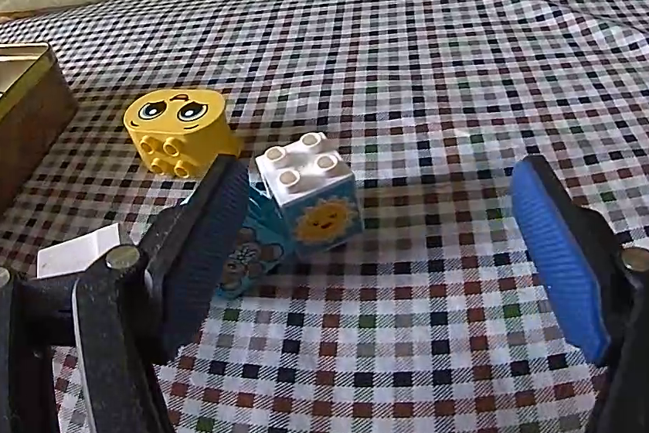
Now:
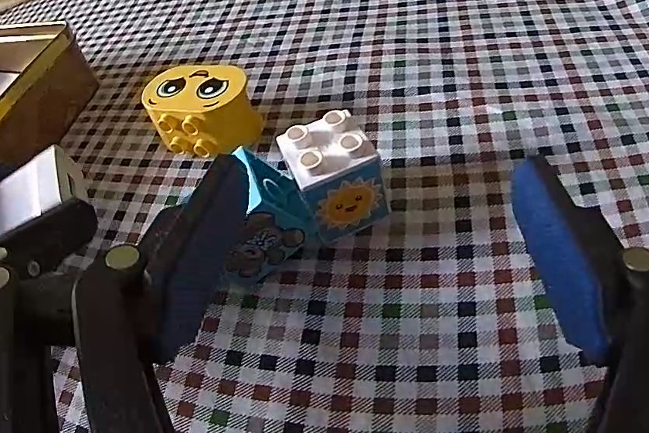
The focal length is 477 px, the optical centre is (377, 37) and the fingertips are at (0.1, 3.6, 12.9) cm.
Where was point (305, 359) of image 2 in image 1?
[286, 367]
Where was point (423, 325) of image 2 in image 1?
[397, 334]
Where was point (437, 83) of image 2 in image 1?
[408, 108]
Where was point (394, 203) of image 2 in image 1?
[367, 221]
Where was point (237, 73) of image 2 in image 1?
[216, 98]
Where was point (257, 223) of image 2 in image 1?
[240, 236]
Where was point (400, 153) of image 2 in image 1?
[372, 174]
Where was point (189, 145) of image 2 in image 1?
[169, 166]
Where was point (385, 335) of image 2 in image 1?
[362, 344]
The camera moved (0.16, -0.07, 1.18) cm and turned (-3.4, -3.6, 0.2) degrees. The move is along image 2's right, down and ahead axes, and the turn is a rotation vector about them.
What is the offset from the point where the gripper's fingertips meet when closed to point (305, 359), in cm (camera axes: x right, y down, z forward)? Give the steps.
In image 1: (286, 367)
Lens distortion: too large to triangulate
Depth ≈ 13.5 cm
Right of the camera ≈ -2.5 cm
Down from the camera ≈ 11.0 cm
Offset = (right, down, depth) − fingertips = (-2.5, 11.0, 13.5) − (0.1, 3.6, 12.9) = (-2.6, 7.4, 0.6) cm
Between the fingers? no
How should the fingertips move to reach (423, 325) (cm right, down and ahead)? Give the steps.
In image 1: (397, 334)
Lens distortion: too large to triangulate
Depth ≈ 14.3 cm
Right of the camera ≈ 1.6 cm
Down from the camera ≈ 10.0 cm
Offset = (right, down, depth) − fingertips = (1.6, 10.0, 14.3) − (0.1, 3.6, 12.9) = (1.5, 6.4, 1.4) cm
Between the fingers? no
